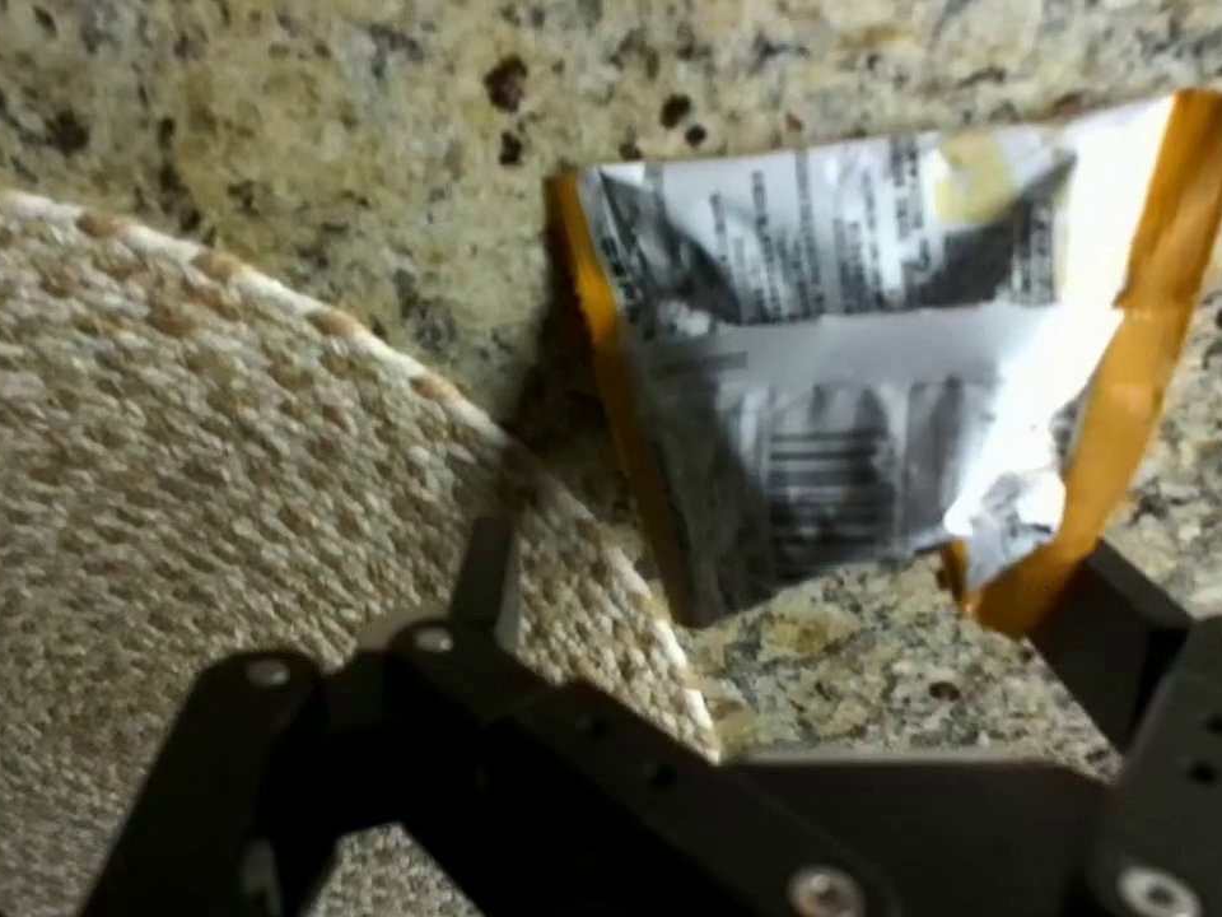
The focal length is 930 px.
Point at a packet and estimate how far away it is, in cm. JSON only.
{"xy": [850, 369], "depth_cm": 15.0}
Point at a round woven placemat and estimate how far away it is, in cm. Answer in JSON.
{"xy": [99, 510], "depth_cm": 24.3}
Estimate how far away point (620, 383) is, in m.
0.175
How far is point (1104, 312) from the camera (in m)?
0.150
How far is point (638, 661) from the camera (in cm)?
24.0
